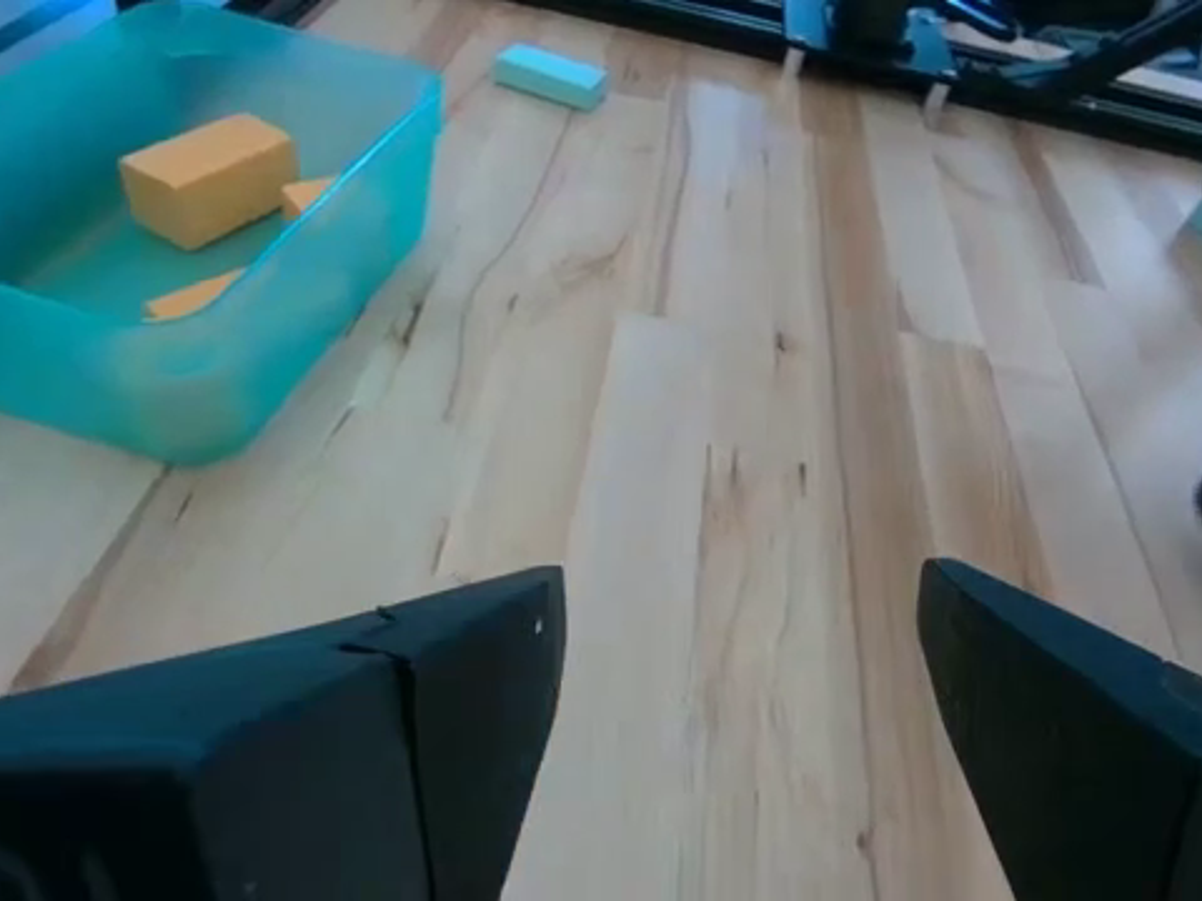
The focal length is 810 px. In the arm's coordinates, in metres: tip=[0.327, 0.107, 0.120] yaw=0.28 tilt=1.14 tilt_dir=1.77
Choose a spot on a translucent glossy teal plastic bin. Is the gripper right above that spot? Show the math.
Translucent glossy teal plastic bin: pixel (41, 321)
Going straight down, the gripper lands: below the image
Offset right in the image ≈ -0.166 m
Offset up in the image ≈ 0.109 m
Image right, in the arm's axes = (cos(yaw), sin(yaw)) = (cos(0.28), sin(0.28)) = (0.961, 0.276)
Image up, in the arm's axes = (-sin(yaw), cos(yaw)) = (-0.276, 0.961)
Move = offset right × image right + offset up × image up = -0.166 × (0.961, 0.276) + 0.109 × (-0.276, 0.961) = (-0.190, 0.059) m
New position = tip + move = (0.327, 0.107) + (-0.190, 0.059) = (0.137, 0.166) m
Length of the move = √((-0.190)² + 0.059²) = 0.199 m
Lined up (within 0.02 m)? 0.199 ≥ 0.02, so no
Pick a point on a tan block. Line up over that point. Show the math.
Tan block: pixel (201, 178)
Going straight down, the gripper lands: below the image
Offset right in the image ≈ -0.182 m
Offset up in the image ≈ 0.235 m
Image right, in the arm's axes = (cos(yaw), sin(yaw)) = (cos(0.28), sin(0.28)) = (0.961, 0.276)
Image up, in the arm's axes = (-sin(yaw), cos(yaw)) = (-0.276, 0.961)
Move = offset right × image right + offset up × image up = -0.182 × (0.961, 0.276) + 0.235 × (-0.276, 0.961) = (-0.240, 0.176) m
New position = tip + move = (0.327, 0.107) + (-0.240, 0.176) = (0.087, 0.283) m
Length of the move = √((-0.240)² + 0.176²) = 0.298 m
Lined up before the move (within 0.02 m)? 0.298 ≥ 0.02, so no
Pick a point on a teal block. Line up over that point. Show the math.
Teal block: pixel (542, 73)
Going straight down, the gripper lands: below the image
Offset right in the image ≈ -0.070 m
Offset up in the image ≈ 0.426 m
Image right, in the arm's axes = (cos(yaw), sin(yaw)) = (cos(0.28), sin(0.28)) = (0.961, 0.276)
Image up, in the arm's axes = (-sin(yaw), cos(yaw)) = (-0.276, 0.961)
Move = offset right × image right + offset up × image up = -0.070 × (0.961, 0.276) + 0.426 × (-0.276, 0.961) = (-0.185, 0.390) m
New position = tip + move = (0.327, 0.107) + (-0.185, 0.390) = (0.142, 0.497) m
Length of the move = √((-0.185)² + 0.390²) = 0.432 m
Lined up before the move (within 0.02 m)? 0.432 ≥ 0.02, so no
